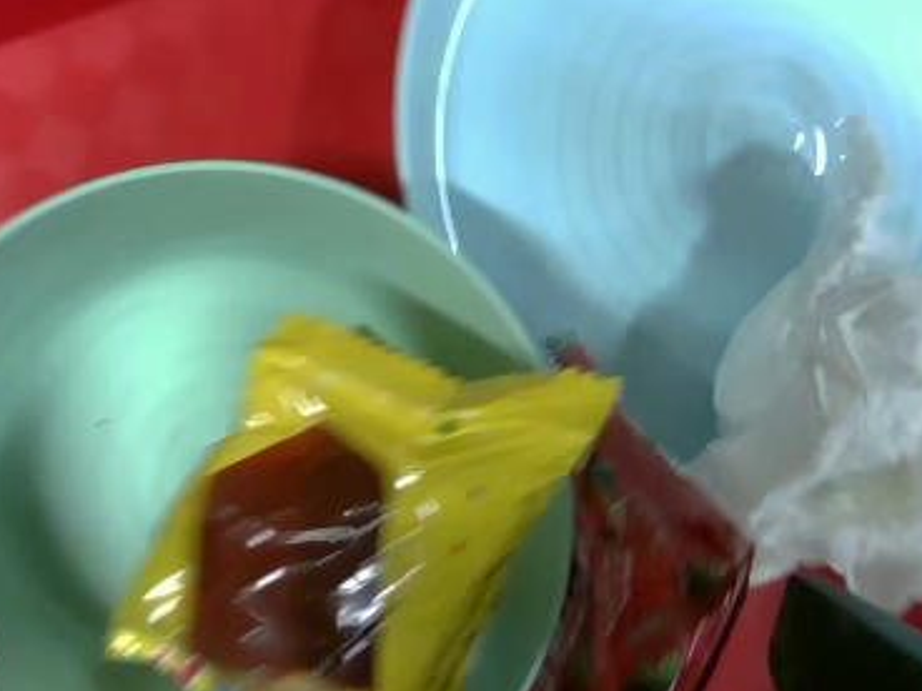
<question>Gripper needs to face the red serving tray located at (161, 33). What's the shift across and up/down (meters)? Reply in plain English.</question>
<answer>Move 0.049m left and 0.052m up to align with the red serving tray.</answer>
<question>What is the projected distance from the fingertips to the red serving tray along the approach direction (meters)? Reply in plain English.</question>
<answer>Roughly 0.118m.</answer>
